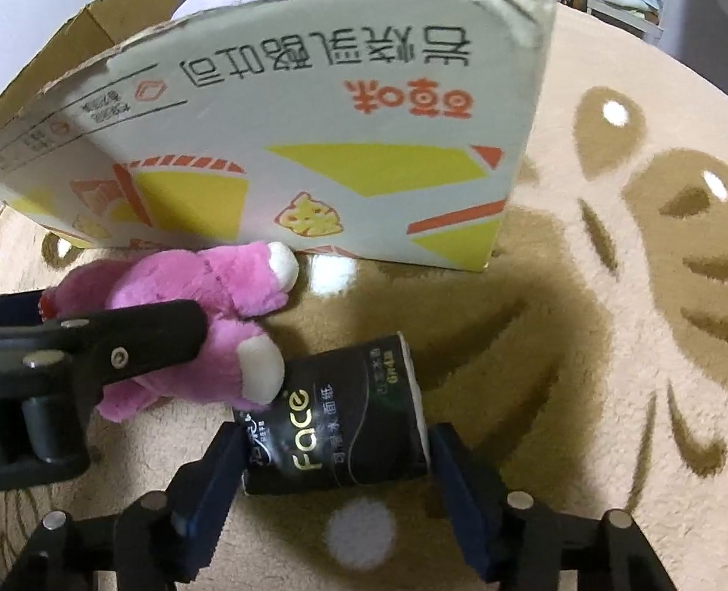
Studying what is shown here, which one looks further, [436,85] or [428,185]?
[428,185]

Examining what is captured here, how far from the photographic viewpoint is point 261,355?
0.108 meters

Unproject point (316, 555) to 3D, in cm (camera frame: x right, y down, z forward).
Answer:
(-1.6, 9.5, 10.7)

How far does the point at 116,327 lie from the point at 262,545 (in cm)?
9.9

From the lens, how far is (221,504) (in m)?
0.079

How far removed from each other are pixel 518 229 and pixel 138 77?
5.57 inches

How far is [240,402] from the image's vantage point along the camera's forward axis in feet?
0.353

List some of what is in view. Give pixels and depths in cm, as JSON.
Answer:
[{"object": "black tissue pack", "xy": [338, 416], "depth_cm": 10.7}, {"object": "carpet", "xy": [604, 416], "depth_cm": 10.8}]

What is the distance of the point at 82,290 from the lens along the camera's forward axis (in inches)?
4.31

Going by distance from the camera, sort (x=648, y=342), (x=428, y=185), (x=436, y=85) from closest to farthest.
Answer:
(x=436, y=85) < (x=428, y=185) < (x=648, y=342)

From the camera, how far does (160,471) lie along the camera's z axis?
0.126 meters

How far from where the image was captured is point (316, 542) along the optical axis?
0.359ft

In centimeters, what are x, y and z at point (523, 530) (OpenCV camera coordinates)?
(3.7, 5.0, 6.2)

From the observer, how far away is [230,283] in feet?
0.390

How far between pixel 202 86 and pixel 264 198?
0.159ft

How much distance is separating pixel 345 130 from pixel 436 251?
0.207ft

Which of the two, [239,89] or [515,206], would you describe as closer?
[239,89]

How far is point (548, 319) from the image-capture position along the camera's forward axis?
127 millimetres
